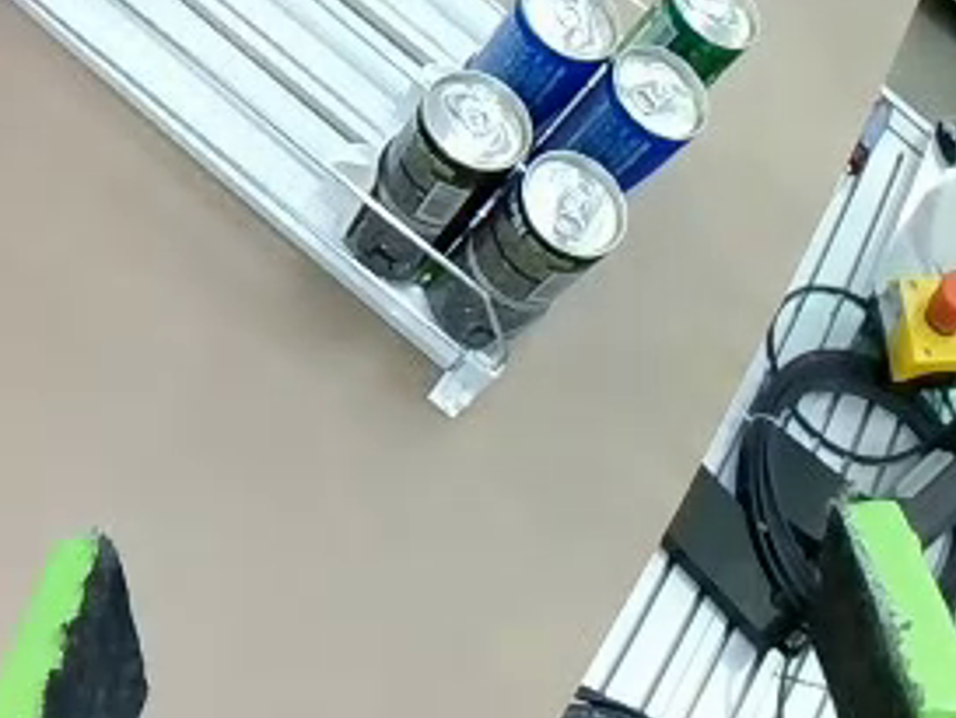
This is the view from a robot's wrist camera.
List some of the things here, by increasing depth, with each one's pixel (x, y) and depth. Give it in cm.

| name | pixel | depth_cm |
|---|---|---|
| black soda can | [562, 211] | 54.8 |
| black soda can | [467, 131] | 55.0 |
| blue soda can | [649, 103] | 57.3 |

